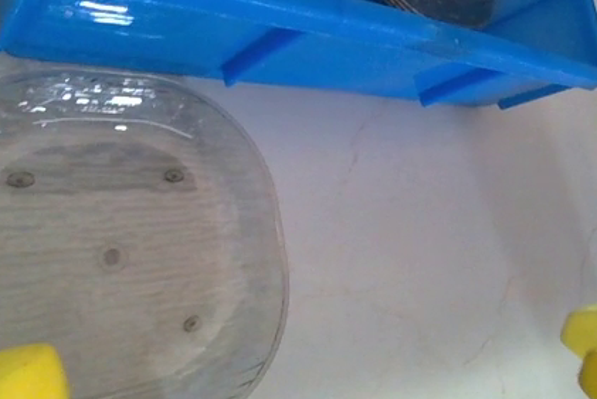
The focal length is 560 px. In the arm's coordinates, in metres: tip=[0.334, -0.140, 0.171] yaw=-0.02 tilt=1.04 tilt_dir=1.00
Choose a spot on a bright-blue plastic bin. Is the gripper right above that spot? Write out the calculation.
Bright-blue plastic bin: at (307, 23)
Spot straight below the gripper: (60, 378)
Gap right in the picture ~ 0.038 m
Gap up in the picture ~ 0.120 m
Picture right, in the arm's axes = (cos(yaw), sin(yaw)) = (cos(-0.02), sin(-0.02)) = (1.000, -0.020)
Picture up, in the arm's axes = (-sin(yaw), cos(yaw)) = (0.020, 1.000)
Move = gap right * picture right + gap up * picture up = 0.038 * (1.000, -0.020) + 0.120 * (0.020, 1.000) = (0.040, 0.119) m
New position = tip + move = (0.334, -0.140) + (0.040, 0.119) = (0.374, -0.021) m
Length of the move = sqrt(0.040**2 + 0.119**2) = 0.126 m
Lined up (within 0.02 m)? 0.126 >= 0.02, so no
